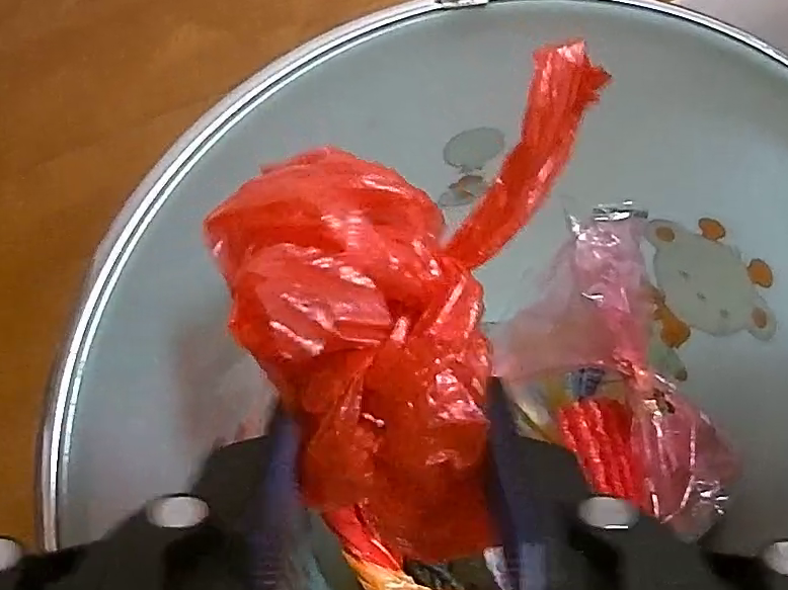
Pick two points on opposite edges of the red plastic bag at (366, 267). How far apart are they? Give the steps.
True size ≈ 5.1 cm
Endpoints: (204, 227), (482, 296)
Size in pixels = √((482 - 204)² + (296 - 227)²) = 286 px
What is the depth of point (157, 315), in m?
0.136
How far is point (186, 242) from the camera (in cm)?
13.9
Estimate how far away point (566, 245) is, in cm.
20.2
